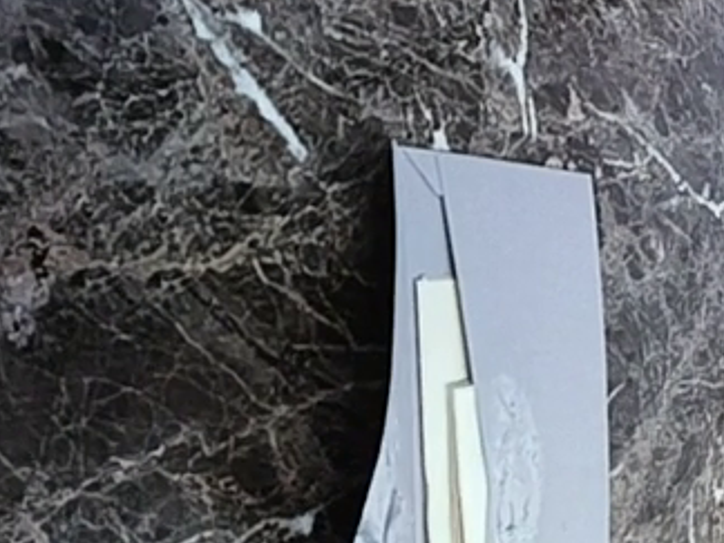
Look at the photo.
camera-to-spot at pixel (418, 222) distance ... 9 inches
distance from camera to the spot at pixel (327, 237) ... 8 inches
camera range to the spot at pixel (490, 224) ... 10 inches
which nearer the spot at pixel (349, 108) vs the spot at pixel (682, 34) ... the spot at pixel (349, 108)
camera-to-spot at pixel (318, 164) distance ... 8 inches
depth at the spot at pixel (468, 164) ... 10 inches
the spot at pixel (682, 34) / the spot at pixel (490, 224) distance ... 9 inches
